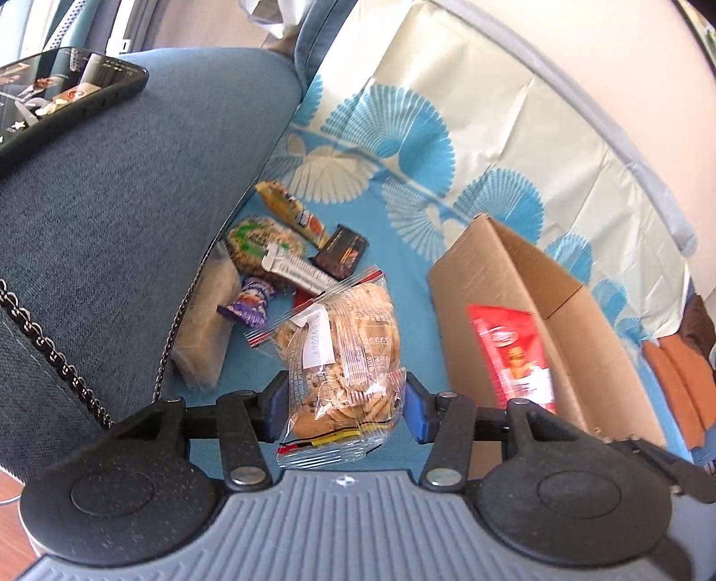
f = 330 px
distance pixel (573, 212) and pixel (347, 302)
(in mm) No need to be exact. Write numbers in words. -> eight hundred twelve millimetres
distance pixel (468, 242) and pixel (189, 242)
(in mm) No need to be exact. Write numbers in words. -> three hundred fifty-nine millimetres
distance pixel (116, 200) and pixel (537, 355)
(in mm) No need to be exact. Write numbers in words. -> two hundred forty-five millimetres
